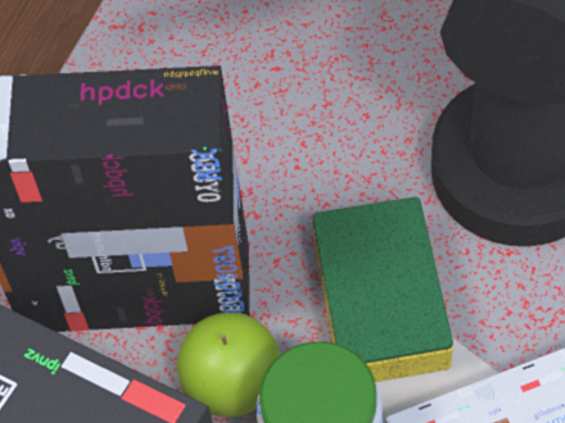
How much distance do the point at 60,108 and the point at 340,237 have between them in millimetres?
216

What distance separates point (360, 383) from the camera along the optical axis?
86.9 cm

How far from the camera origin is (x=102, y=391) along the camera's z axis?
3.002 ft

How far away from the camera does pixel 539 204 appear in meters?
0.992

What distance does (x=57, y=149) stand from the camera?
0.836 m

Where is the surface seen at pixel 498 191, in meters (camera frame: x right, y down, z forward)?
(0.137, -0.012, 0.998)

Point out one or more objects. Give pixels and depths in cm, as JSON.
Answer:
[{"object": "jar", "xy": [320, 421], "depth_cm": 85.9}, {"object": "sponge", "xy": [384, 287], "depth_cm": 96.4}, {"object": "box", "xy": [41, 410], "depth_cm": 91.1}]

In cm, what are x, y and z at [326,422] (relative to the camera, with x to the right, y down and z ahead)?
(2.4, 11.4, 85.9)

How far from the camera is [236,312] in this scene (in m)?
0.989

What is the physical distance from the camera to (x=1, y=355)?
0.931 m

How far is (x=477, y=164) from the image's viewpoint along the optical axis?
100.8cm

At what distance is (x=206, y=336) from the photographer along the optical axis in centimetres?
93.6
